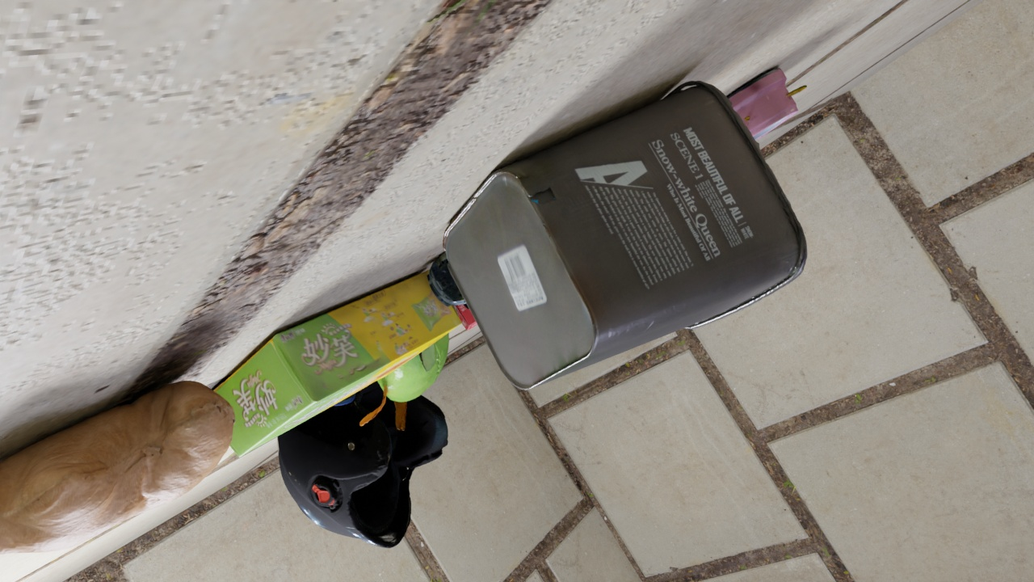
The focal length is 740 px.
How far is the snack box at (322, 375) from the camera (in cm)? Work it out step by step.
Edge pixels: (234, 414), (460, 319)
True size: about 24.3 cm
Apparent size = sqrt((460 - 234)^2 + (414 - 319)^2) = 245 px
Distance from the camera = focal length * true size / apparent size = 740 * 24.3 / 245 = 73.4 cm
